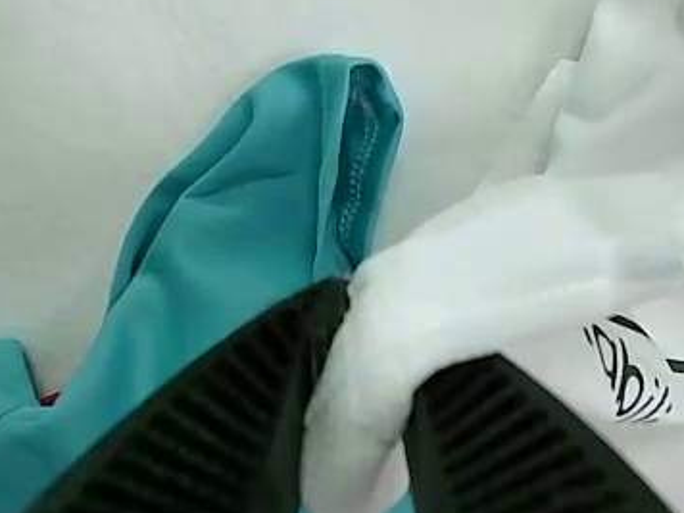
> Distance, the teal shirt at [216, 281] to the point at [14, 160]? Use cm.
9.8 cm
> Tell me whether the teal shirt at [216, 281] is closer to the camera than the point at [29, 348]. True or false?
True
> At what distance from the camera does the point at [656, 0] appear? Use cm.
22.7 cm
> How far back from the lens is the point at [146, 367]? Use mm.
267 mm
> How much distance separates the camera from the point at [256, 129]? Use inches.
10.1 in
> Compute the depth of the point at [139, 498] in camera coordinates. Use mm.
93 mm
